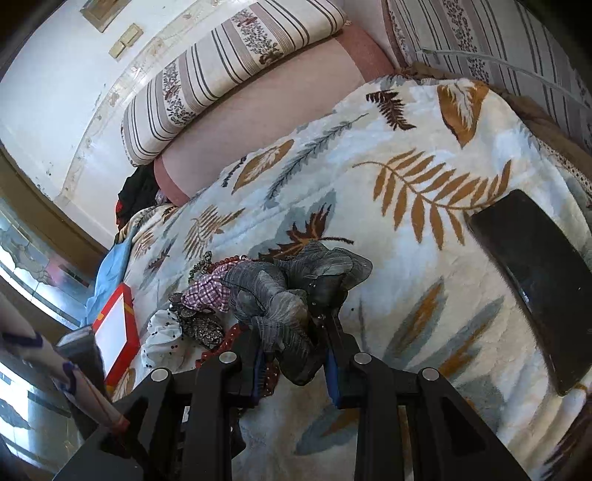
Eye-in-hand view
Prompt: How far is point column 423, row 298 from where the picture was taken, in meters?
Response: ~0.141m

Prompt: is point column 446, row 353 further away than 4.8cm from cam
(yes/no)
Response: yes

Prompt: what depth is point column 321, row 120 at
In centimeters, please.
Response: ~43.7cm

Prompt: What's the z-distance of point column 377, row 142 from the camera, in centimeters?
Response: ~27.1cm

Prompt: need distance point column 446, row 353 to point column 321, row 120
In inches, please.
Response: ~19.3in

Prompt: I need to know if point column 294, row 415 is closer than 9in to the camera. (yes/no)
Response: yes

